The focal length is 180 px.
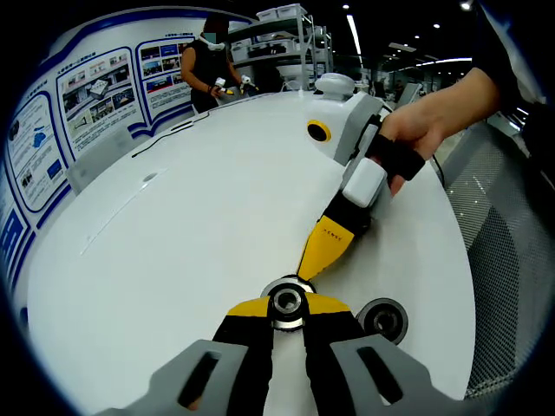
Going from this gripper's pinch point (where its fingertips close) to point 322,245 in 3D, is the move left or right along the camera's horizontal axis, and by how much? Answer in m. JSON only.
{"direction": "right", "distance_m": 0.026}

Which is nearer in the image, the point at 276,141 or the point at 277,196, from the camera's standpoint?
the point at 277,196

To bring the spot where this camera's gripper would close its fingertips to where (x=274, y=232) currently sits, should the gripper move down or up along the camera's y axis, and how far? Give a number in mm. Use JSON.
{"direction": "up", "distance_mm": 37}

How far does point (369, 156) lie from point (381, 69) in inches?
287.57

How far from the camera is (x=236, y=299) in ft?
0.46

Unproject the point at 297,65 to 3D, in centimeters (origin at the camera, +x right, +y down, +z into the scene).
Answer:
(28.2, -284.8, 270.8)

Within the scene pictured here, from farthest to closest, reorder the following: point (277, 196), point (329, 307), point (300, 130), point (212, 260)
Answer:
point (300, 130) → point (277, 196) → point (212, 260) → point (329, 307)

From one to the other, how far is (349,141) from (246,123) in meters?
0.53

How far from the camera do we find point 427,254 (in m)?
0.15

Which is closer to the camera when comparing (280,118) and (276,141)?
(276,141)

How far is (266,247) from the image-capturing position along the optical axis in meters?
0.18

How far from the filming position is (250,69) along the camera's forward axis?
2236 millimetres

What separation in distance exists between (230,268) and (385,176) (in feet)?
0.51

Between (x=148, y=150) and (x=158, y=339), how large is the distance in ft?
2.35

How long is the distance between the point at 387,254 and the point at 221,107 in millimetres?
1263

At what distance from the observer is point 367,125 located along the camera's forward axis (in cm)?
13.0

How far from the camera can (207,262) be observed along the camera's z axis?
6.73 inches

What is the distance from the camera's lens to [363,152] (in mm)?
129

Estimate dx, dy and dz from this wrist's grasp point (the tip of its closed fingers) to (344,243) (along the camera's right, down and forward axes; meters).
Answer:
(0.044, -0.035, 0.019)

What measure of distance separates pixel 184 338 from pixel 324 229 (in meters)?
0.15

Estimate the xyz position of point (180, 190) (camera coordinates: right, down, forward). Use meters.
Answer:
(-0.178, -0.039, 0.282)

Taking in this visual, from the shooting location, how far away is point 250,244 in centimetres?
18.4

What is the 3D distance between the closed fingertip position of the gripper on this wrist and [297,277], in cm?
2.2

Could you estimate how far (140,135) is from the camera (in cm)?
148.1

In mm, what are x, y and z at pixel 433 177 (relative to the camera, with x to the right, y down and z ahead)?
(279, -66, 253)

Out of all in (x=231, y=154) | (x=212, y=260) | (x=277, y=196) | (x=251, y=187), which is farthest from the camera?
(x=231, y=154)

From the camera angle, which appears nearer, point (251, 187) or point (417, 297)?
point (417, 297)
